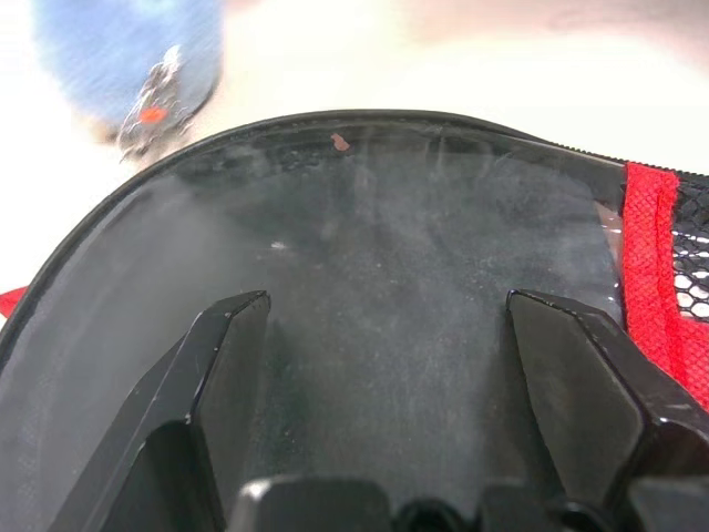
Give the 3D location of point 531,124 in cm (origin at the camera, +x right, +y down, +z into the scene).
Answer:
(5.3, -4.4, 13.3)

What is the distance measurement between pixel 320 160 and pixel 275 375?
0.232ft

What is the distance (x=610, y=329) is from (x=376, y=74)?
119mm

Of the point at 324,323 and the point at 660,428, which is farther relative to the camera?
the point at 324,323

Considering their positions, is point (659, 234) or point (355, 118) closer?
point (659, 234)

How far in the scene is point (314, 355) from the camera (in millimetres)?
109

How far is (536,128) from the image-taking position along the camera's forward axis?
13.2 cm

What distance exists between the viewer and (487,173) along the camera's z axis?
0.13 meters

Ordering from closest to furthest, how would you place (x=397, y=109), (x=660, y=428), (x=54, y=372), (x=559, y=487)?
(x=660, y=428) < (x=559, y=487) < (x=54, y=372) < (x=397, y=109)

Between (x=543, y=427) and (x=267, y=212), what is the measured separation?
0.09 metres

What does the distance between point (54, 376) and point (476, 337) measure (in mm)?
106

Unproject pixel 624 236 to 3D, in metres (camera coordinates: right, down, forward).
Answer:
(0.068, -0.008, 0.111)

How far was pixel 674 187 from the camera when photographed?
0.11 meters

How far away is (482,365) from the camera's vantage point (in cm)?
10.1

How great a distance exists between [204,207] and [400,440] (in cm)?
9.0

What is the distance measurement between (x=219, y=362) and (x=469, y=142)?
10.2 cm

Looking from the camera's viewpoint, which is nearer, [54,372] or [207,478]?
[207,478]

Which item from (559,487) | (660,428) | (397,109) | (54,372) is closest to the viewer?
(660,428)

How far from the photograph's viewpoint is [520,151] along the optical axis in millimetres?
130

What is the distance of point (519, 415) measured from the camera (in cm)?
9.4

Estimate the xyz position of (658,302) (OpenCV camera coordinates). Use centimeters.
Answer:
(6.8, 0.7, 9.8)

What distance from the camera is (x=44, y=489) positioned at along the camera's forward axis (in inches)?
3.74

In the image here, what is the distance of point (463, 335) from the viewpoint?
0.11 metres
